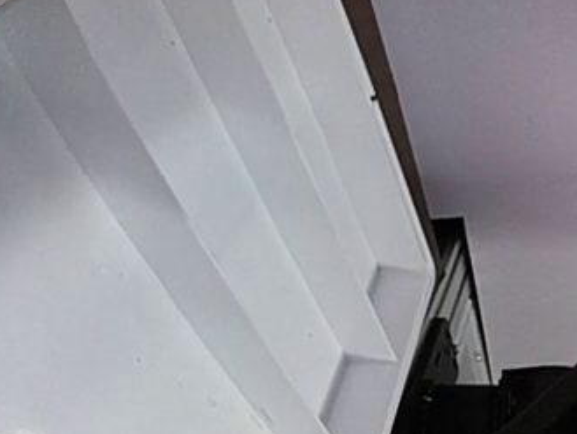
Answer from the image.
Checking: how far is the white compartmented tray at [72, 273] from the surface at [430, 390]? In centimeters, please. Round it. Digits only. -> 32
What's the camera's distance to the surface at [516, 201]? In centimeters, please. Round it. Digits only. -> 54
Give me the range from the camera to the white compartmented tray at [72, 273]. In centimeters, please. Round it. Digits only. -> 19
Would the surface at [509, 259] be more than 98 centimeters from the camera in this shot? Write 1 for yes and 0 for no. -> 0
Let me know the depth of the surface at [258, 313]. In centimeters, please. Round it. Digits only. -> 28
What depth would a depth sensor at the camera report for the surface at [263, 252]? In centimeters, please. Round it. Digits only. -> 29
Please report the distance between the lens and the surface at [128, 71]. In centimeters, please. Round it. Digits only. -> 22
Which sits further from the lens, the surface at [574, 227] or the surface at [430, 390]? -> surface at [574, 227]
